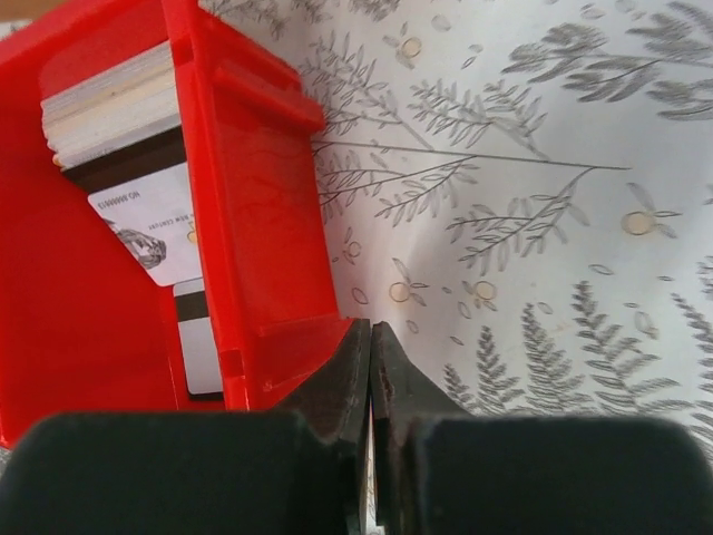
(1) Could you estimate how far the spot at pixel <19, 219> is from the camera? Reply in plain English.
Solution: The range from the camera to the spot at pixel <19, 219> is 191 mm.
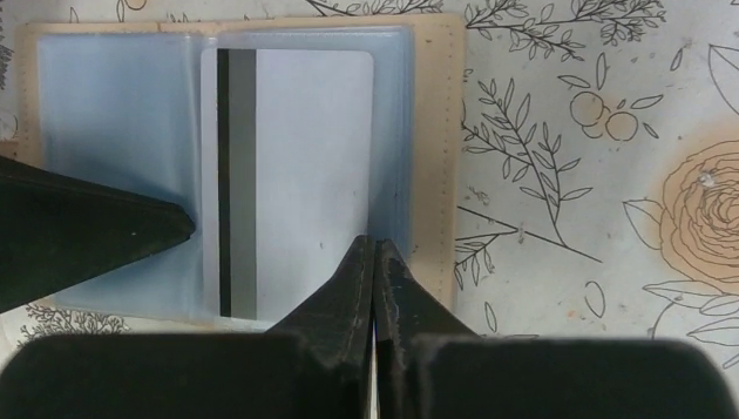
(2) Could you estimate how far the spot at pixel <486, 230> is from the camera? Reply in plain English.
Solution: The range from the camera to the spot at pixel <486, 230> is 152 mm.
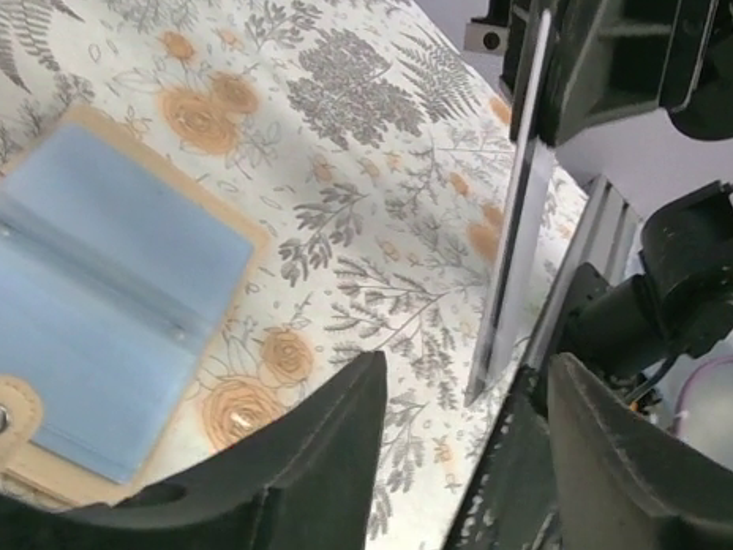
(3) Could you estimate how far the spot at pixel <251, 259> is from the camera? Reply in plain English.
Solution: The range from the camera to the spot at pixel <251, 259> is 348 mm.
